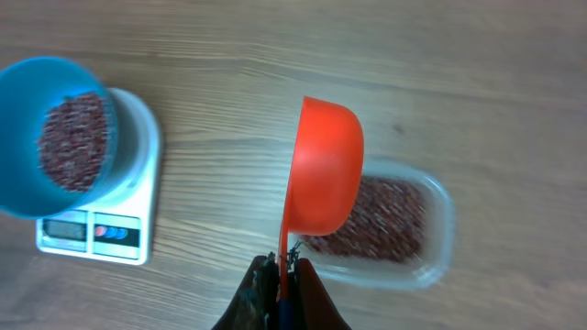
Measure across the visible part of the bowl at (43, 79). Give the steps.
Physical span ~ 16.4 cm
Opposite edges: (58, 58), (58, 213)
Span in the image = 213 - 58 = 155 px
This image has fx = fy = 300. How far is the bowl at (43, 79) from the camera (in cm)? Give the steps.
Depth = focal length * physical span / span in the image = 300 * 16.4 / 155 = 31.7 cm
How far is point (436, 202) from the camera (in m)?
0.308
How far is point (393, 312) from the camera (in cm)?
34.9
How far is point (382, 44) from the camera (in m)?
0.370
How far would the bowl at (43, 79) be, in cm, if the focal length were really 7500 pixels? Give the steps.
Depth = focal length * physical span / span in the image = 7500 * 16.4 / 155 = 793.5 cm
